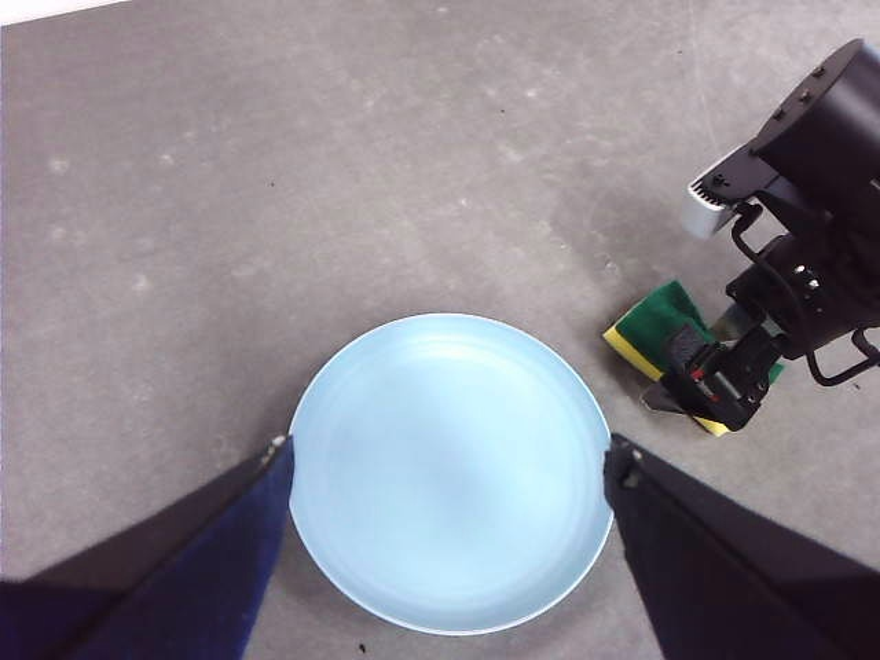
Along the gripper's forward direction, how far do the fingertips have left to the plate at (450,440)?
a: 119 mm
b: 537 mm
c: 252 mm
c
Which way is the sponge at (640,336) from the fingertips, left or right, and how far?
a: 131 mm left
b: 131 mm right
b
How far should the end effector advance along its axis to be level with the sponge at (640,336)?
a: 525 mm
b: 303 mm
b
